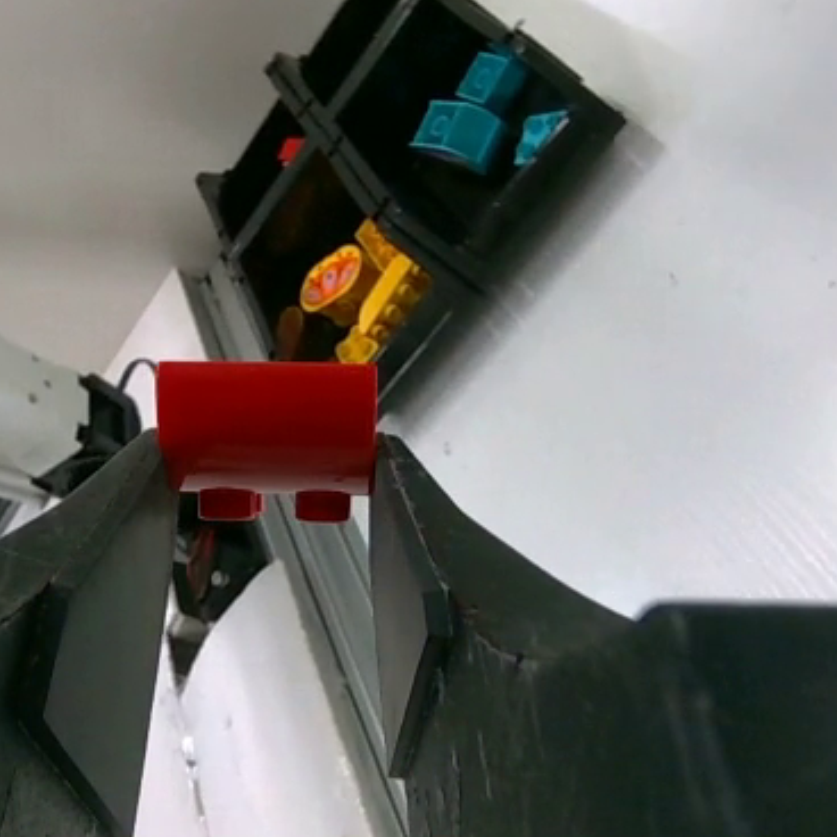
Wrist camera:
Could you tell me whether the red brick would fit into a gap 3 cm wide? yep
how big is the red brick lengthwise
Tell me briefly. Maybe 3.1 cm.
